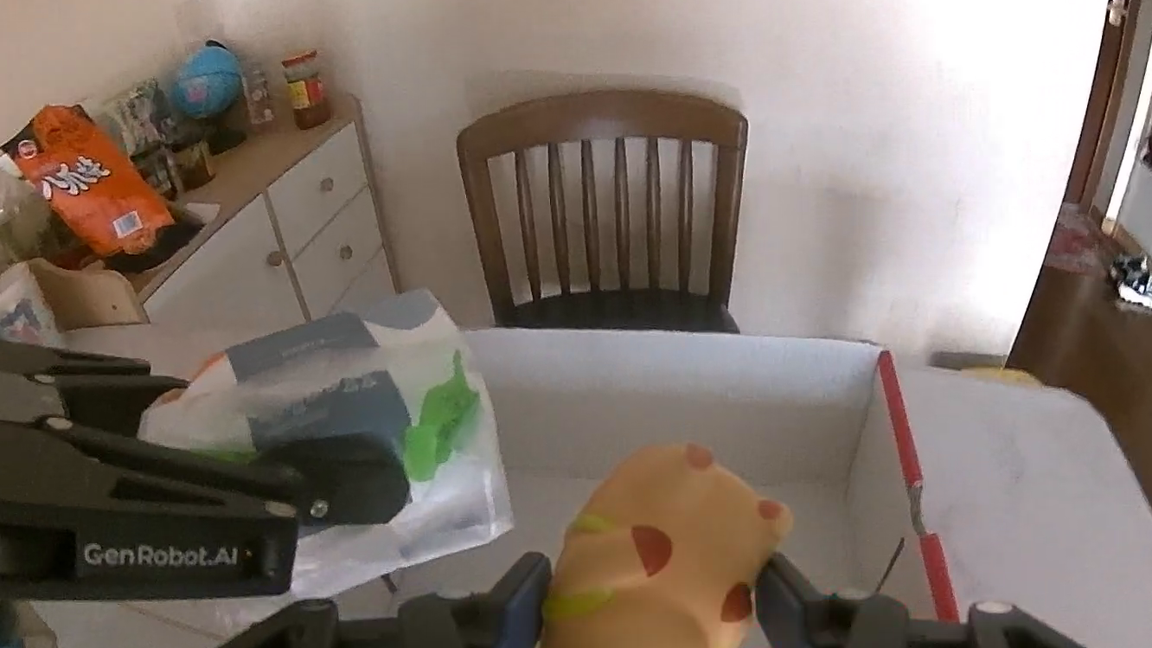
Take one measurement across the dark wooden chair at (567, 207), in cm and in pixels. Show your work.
Physical size: about 44.1 cm
Opposite edges: (467, 205), (740, 211)
Size in the image = sqrt((740 - 467)^2 + (211 - 205)^2) = 273 px
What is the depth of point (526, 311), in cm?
109.0
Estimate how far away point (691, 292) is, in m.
1.130
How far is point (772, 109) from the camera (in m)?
0.949
